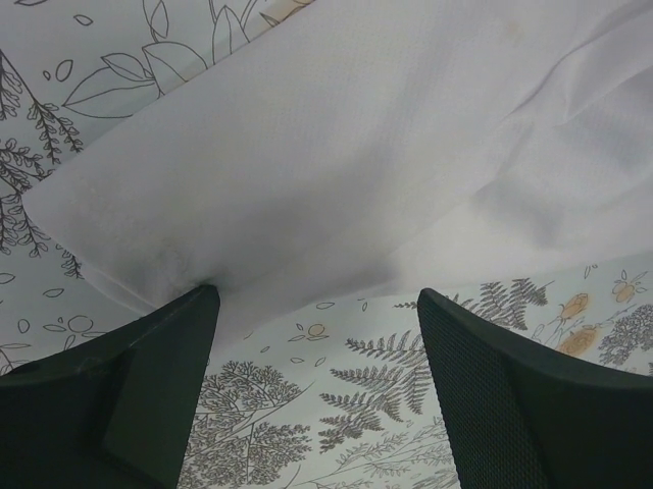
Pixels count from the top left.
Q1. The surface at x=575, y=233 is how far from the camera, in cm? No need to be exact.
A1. The camera is 19cm from the surface at x=575, y=233.

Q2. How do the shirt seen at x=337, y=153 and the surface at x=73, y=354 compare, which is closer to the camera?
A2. The surface at x=73, y=354 is in front.

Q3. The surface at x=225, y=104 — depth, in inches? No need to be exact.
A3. Roughly 5in from the viewpoint.

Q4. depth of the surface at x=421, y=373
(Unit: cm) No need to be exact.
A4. Approximately 22cm.

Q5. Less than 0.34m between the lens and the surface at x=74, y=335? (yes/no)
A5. yes

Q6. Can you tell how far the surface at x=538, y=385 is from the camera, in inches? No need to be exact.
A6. I'd estimate 3in.

